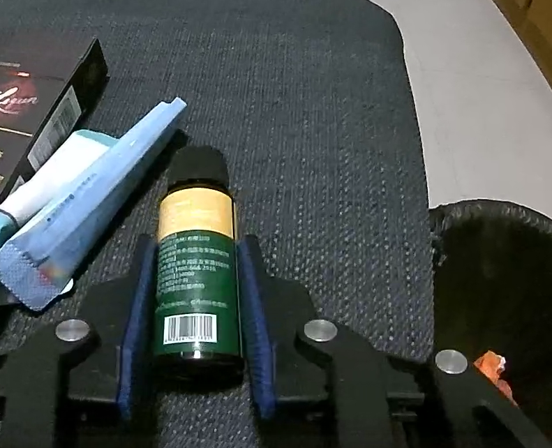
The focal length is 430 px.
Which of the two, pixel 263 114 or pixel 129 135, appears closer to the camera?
pixel 129 135

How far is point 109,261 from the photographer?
0.126 metres

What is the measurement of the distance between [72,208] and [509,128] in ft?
3.790

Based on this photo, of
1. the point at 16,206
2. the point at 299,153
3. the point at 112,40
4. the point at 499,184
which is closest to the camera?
the point at 16,206

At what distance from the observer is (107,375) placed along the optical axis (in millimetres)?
69

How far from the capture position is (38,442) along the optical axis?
0.050 meters

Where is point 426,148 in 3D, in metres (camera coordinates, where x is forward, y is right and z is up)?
(0.953, 0.354, 0.162)

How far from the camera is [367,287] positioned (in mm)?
133

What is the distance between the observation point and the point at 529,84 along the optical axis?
1119mm

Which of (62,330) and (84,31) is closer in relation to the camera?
(62,330)

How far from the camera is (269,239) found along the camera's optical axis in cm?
13.9

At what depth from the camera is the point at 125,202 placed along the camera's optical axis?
13.8cm

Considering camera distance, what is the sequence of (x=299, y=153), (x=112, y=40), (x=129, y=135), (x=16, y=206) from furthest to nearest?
(x=112, y=40)
(x=299, y=153)
(x=129, y=135)
(x=16, y=206)

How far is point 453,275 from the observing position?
0.301 m

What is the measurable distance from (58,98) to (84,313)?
0.086 meters

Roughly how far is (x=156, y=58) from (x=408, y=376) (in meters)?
0.166

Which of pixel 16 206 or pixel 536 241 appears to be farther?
pixel 536 241

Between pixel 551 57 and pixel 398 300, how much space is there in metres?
1.352

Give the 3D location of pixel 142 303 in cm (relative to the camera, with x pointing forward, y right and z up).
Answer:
(9.0, -2.8, -1.8)

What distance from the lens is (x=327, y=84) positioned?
178 mm

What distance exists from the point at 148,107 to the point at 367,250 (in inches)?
3.98

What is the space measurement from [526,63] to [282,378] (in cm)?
146.8

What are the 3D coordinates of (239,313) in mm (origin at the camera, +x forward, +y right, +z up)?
(105, -8, -22)
